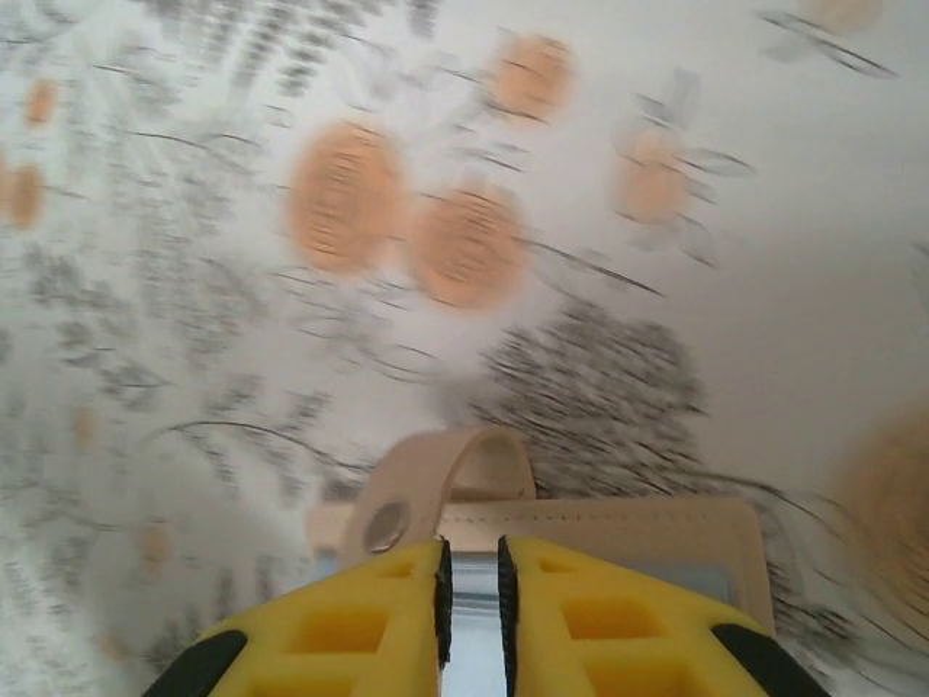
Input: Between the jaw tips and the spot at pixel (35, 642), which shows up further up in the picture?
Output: the jaw tips
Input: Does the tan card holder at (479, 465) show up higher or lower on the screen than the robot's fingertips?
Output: higher
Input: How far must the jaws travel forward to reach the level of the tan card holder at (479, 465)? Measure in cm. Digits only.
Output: 3
